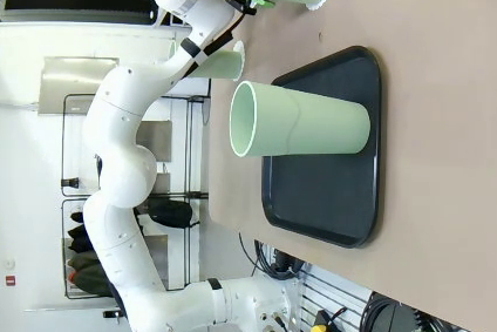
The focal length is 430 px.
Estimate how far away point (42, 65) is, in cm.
366.2
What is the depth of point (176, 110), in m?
4.229
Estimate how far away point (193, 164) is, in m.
4.369
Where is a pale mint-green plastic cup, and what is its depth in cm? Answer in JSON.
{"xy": [276, 121], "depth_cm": 44.8}
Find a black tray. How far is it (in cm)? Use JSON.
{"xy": [318, 196], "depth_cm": 63.8}
